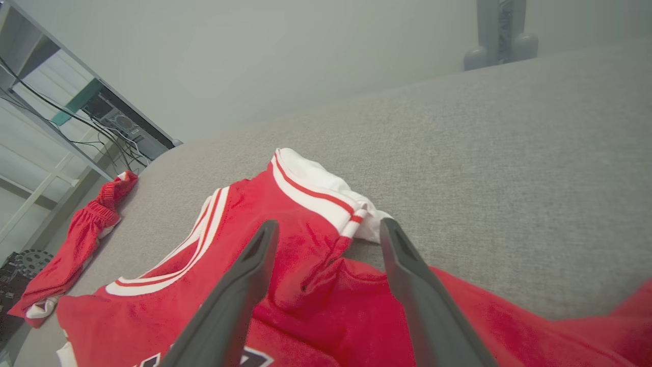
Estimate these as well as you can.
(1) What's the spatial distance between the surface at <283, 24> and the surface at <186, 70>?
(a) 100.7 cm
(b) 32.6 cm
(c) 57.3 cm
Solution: b
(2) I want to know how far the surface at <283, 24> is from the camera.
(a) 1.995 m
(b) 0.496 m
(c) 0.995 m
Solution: b
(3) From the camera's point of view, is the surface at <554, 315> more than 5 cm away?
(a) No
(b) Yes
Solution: b
